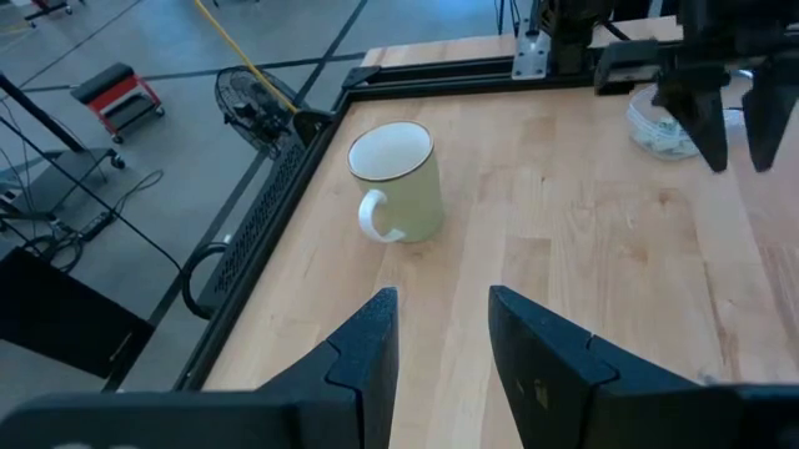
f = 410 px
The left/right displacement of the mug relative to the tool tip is 22 millimeters to the left.
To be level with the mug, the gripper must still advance 322 millimeters.
